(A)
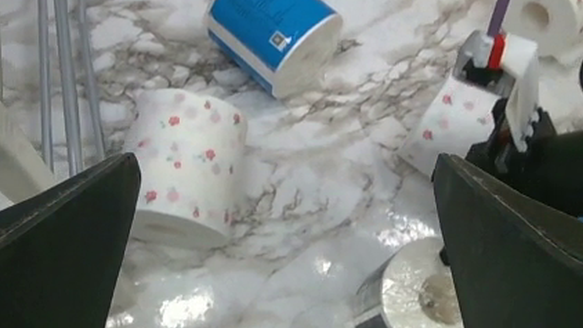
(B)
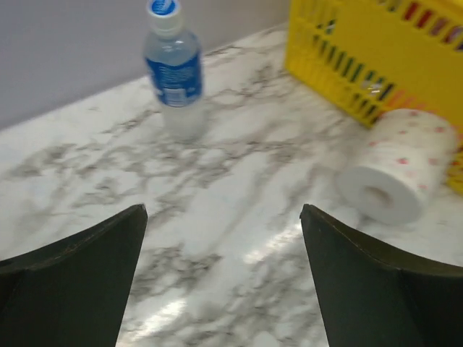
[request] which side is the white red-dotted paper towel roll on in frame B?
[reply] Right
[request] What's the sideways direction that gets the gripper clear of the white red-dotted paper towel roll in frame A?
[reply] Right
